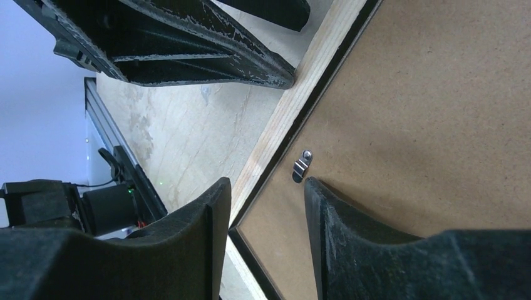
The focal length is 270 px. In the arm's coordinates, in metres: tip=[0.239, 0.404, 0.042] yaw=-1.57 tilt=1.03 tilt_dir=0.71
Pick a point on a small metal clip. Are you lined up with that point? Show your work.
Small metal clip: at (303, 162)
Going straight down, the gripper lands at: (292, 175)
Error right in the image ≈ 0.009 m
Error up in the image ≈ 0.009 m
Image right, in the arm's axes = (cos(yaw), sin(yaw)) = (cos(-1.57), sin(-1.57)) = (0.001, -1.000)
Image up, in the arm's axes = (-sin(yaw), cos(yaw)) = (1.000, 0.001)
Move = error right * image right + error up * image up = 0.009 * (0.001, -1.000) + 0.009 * (1.000, 0.001) = (0.009, -0.009) m
Goal = tip + move = (0.239, 0.404) + (0.009, -0.009) = (0.248, 0.395) m
Distance to move = sqrt(0.009^2 + (-0.009)^2) = 0.013 m
Lined up (within 0.02 m)? 0.013 < 0.02, so yes
